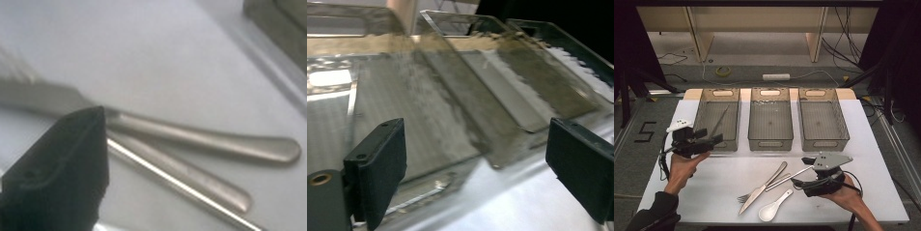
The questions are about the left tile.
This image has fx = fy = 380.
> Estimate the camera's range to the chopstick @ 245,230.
18.9cm
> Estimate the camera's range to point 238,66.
25.8cm
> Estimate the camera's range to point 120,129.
22.2cm
